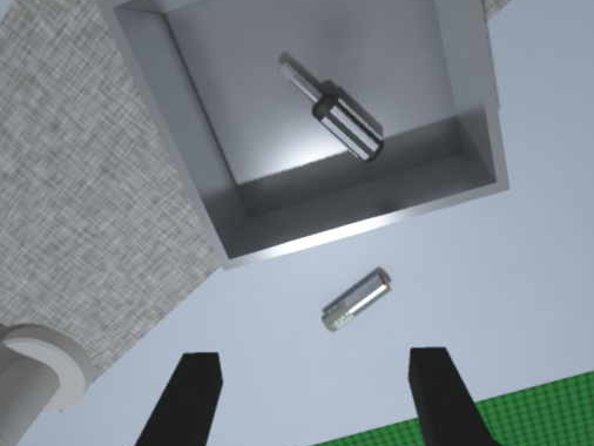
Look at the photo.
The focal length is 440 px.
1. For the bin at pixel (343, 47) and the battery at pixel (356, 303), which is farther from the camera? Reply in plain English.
The battery sits farther back.
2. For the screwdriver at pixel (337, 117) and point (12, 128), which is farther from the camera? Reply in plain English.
Point (12, 128) sits farther back.
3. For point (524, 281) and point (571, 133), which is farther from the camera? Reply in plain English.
Point (524, 281) sits farther back.
